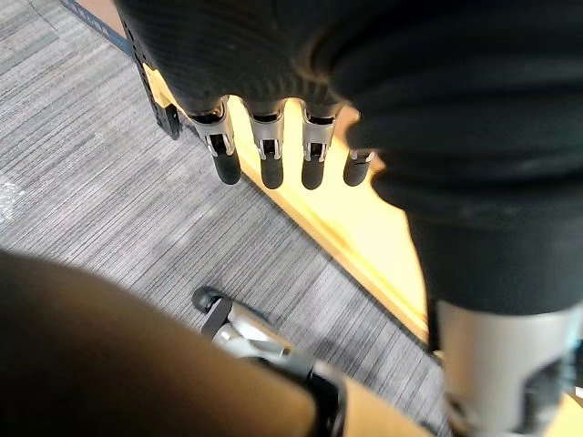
Operator: Camera-to-spot at pixel (118, 348) range?
Robot: Close to 11.3 centimetres.
Operator: Taking the spot at pixel (298, 85) as the reference, how far behind it is the spot at pixel (12, 376) in depth?
Robot: Estimated 2.1 centimetres.
Operator: Depth difference? the spot at pixel (86, 63) vs. the spot at pixel (469, 183).
Robot: The spot at pixel (86, 63) sits 62.5 centimetres further back.
Operator: Give me the range from the camera to the spot at pixel (23, 268).
Robot: Around 12.1 centimetres.
Operator: Could you estimate how far the spot at pixel (545, 420) is from the camera?
Robot: 7.1 centimetres from the camera.
Operator: Tell me how far it is between the spot at pixel (86, 63) and the spot at pixel (12, 376).
Robot: It's about 85.3 centimetres.
Operator: Give the 3D distance separating the spot at pixel (298, 85) and the spot at pixel (118, 348).
Robot: ~12.1 centimetres
